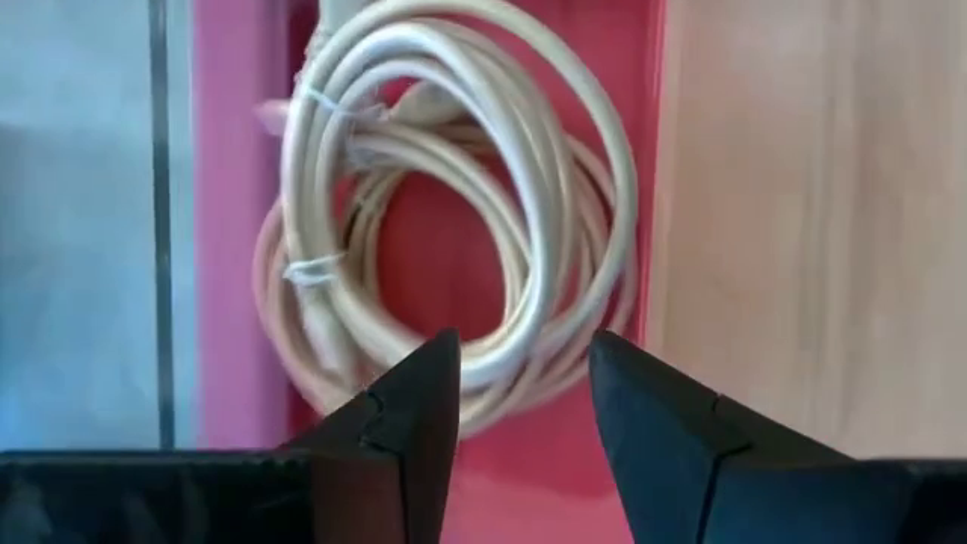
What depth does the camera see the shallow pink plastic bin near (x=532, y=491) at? Approximately 22.0 cm
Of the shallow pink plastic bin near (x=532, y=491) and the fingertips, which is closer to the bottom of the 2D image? The shallow pink plastic bin near (x=532, y=491)
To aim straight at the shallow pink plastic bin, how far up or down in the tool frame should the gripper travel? Down by 11.1 cm
